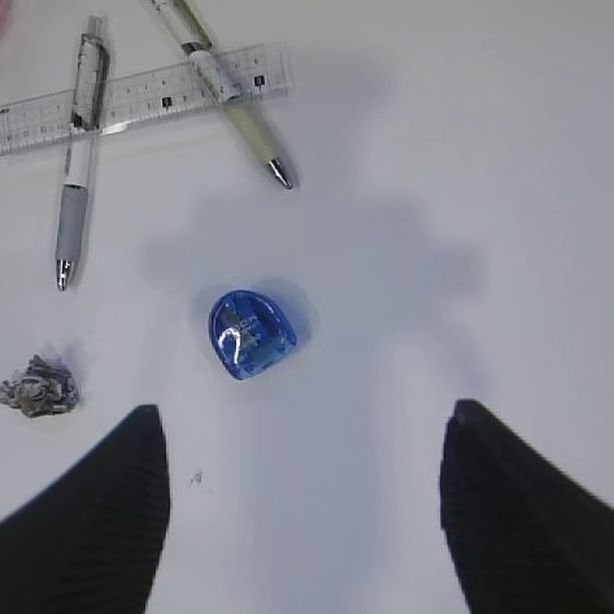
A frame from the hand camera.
The span of the blue pencil sharpener from edge to edge is 3.6 centimeters.
